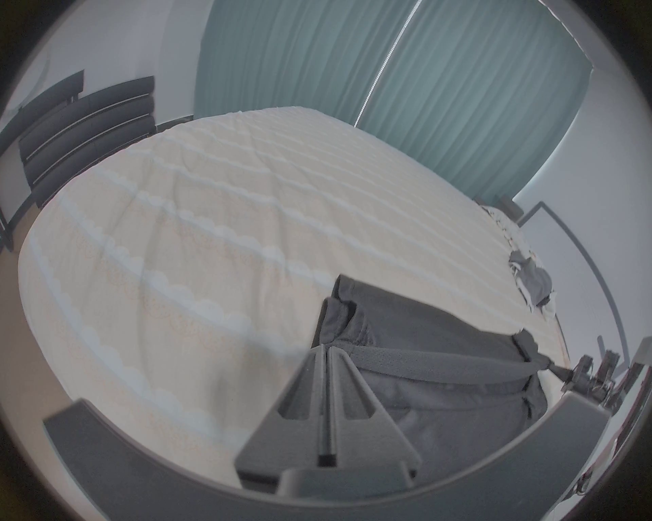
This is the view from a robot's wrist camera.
Input: How far is the spot at pixel (340, 222) from where the picture was taken? Answer in a sentence.
Output: Measured from the camera, the spot at pixel (340, 222) is 252 mm away.
Input: Roughly how much farther back than the spot at pixel (429, 343) is the spot at pixel (445, 129)? Answer in a sentence.
Output: The depth of the spot at pixel (445, 129) exceeds that of the spot at pixel (429, 343) by 856 mm.
Input: For the log: distance between the spot at pixel (340, 222) and the spot at pixel (445, 129)? Answer in a sentence.
Output: The distance separating the spot at pixel (340, 222) and the spot at pixel (445, 129) is roughly 1569 mm.
Input: Does the spot at pixel (426, 144) fall at a range of less than 2000 mm from the camera? Return a boolean.
Output: True
Input: From where this photo was taken, how far away is the spot at pixel (302, 220)? Answer in a sentence.
Output: The camera depth at the spot at pixel (302, 220) is 225 mm.
